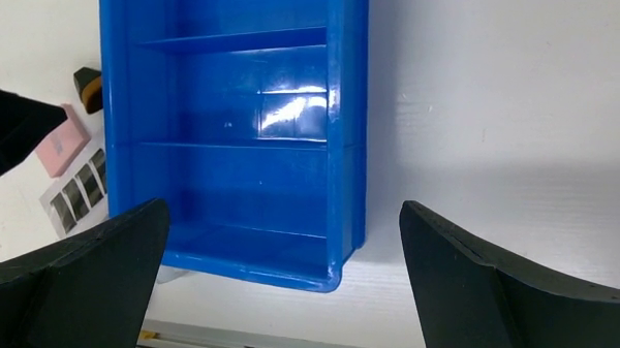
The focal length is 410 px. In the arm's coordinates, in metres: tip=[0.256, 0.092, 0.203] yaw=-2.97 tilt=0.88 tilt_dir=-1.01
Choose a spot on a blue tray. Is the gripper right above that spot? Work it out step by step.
Blue tray: at (235, 17)
Going straight down, the gripper lands at: (391, 165)
Gap right in the image ≈ -0.138 m
Gap up in the image ≈ 0.125 m
Image right, in the arm's axes = (cos(yaw), sin(yaw)) = (cos(-2.97), sin(-2.97)) = (-0.985, -0.171)
Image up, in the arm's axes = (-sin(yaw), cos(yaw)) = (0.171, -0.985)
Move = gap right × image right + gap up × image up = -0.138 × (-0.985, -0.171) + 0.125 × (0.171, -0.985) = (0.157, -0.100) m
Target = tip + move = (0.256, 0.092) + (0.157, -0.100) = (0.413, -0.008) m
Distance to move = √(0.157² + (-0.100)²) = 0.186 m
Lined up (within 0.02 m)? 0.186 ≥ 0.02, so no
